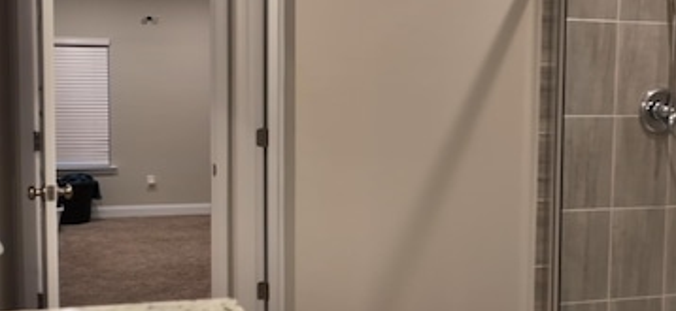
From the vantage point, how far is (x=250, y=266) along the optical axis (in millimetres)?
3448

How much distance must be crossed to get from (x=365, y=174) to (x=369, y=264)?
321 millimetres

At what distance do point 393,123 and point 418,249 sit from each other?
462 mm

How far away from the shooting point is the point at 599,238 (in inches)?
111

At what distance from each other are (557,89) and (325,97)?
866mm

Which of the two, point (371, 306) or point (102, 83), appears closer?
point (371, 306)

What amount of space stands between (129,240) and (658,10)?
5.04 metres

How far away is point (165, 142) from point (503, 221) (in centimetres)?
568

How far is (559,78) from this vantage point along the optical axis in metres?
2.80

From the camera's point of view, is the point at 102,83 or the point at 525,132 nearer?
the point at 525,132

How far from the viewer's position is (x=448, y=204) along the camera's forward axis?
108 inches

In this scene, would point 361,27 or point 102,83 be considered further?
point 102,83

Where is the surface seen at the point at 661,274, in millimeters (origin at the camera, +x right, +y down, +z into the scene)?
(1127, 416, 2714)

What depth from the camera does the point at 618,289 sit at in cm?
285

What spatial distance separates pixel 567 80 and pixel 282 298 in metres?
1.29

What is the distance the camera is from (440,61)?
106 inches

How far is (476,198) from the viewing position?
2.77 meters

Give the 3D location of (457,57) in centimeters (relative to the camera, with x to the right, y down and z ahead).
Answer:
(42, -35, 272)

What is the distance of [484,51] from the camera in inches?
108

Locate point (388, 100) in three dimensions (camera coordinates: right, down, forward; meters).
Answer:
(0.17, -0.19, 2.66)

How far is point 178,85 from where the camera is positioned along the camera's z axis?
7865 mm
